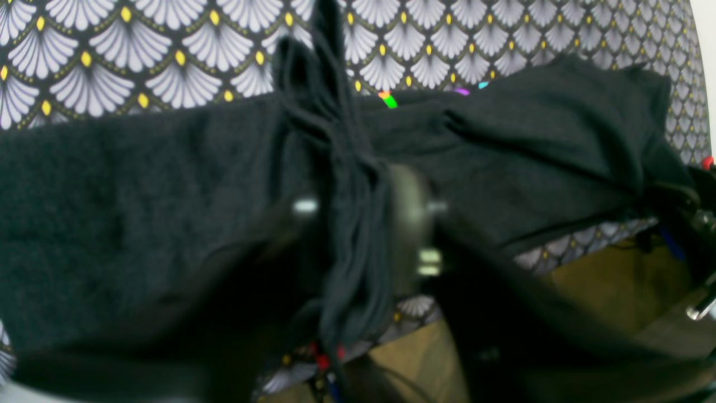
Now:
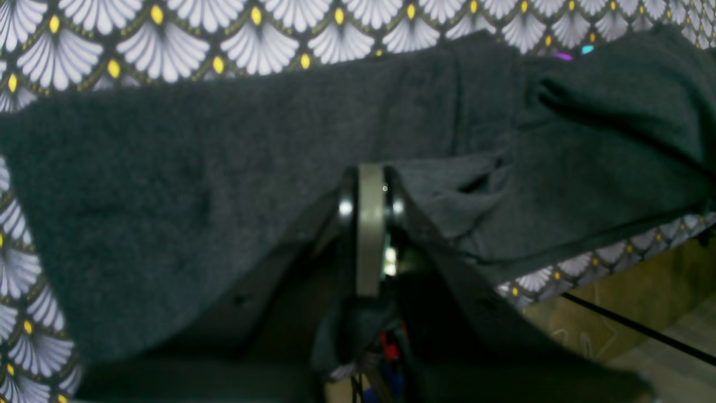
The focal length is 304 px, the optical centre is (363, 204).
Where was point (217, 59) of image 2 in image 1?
[142, 95]
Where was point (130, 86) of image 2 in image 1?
[59, 122]
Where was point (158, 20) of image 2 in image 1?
[86, 63]
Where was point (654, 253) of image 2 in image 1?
[571, 259]
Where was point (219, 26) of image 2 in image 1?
[144, 66]
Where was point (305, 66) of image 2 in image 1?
[229, 100]
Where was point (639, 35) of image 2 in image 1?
[538, 69]
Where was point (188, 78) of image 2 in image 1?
[113, 113]
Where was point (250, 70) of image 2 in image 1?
[175, 104]
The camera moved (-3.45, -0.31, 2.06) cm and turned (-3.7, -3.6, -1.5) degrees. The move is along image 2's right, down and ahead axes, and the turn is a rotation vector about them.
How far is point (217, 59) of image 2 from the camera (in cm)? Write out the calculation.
In image 1: (142, 95)
Lens distortion: small
Without the rotation = (142, 95) rotated by (3.7, 3.6, 1.5) degrees = (168, 72)
Parallax in x = 168 − 217 = -49 px
Pixels from centre = 168 − 363 = -195 px
Depth = (focal length × move right − pixels from centre × move ahead) / parallax = (304 × (-3.45) − (-195) × 2.06) / (-49) = (-1048.8 − (-401.7)) / (-49) = -647.1 / (-49) = 13.2 cm
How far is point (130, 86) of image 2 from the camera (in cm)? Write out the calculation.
In image 1: (59, 122)
Lens distortion: small
Without the rotation = (59, 122) rotated by (3.7, 3.6, 1.5) degrees = (92, 99)
Parallax in x = 92 − 130 = -38 px
Pixels from centre = 92 − 363 = -271 px
Depth = (focal length × move right − pixels from centre × move ahead) / parallax = (304 × (-3.45) − (-271) × 2.06) / (-38) = (-1048.8 − (-558.26)) / (-38) = -490.54 / (-38) = 12.9 cm
